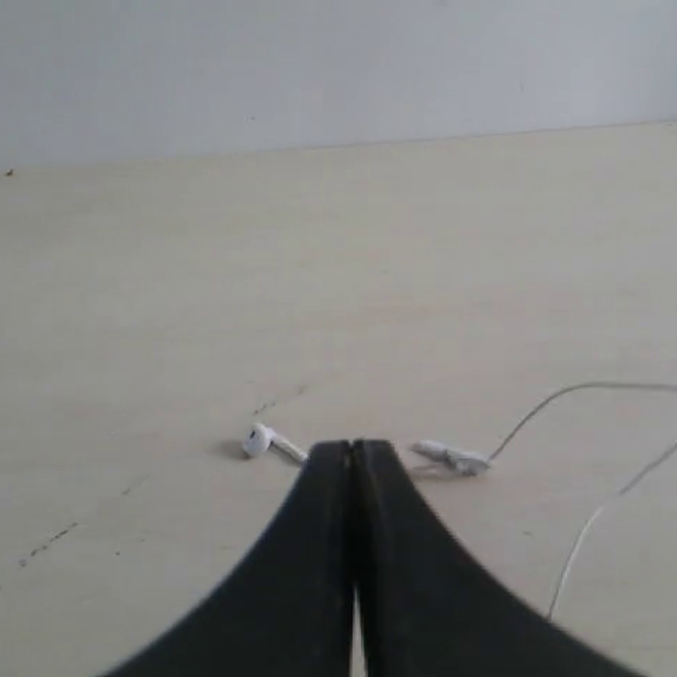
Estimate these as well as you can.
Measured only along the gripper's pointing direction, how far away from the fingertips is the earbud at <463, 461>? Answer in cm. Number only.
Answer: 19.3
gripper has to go left to reach the earbud at <463, 461>? Return a boolean.
Answer: false
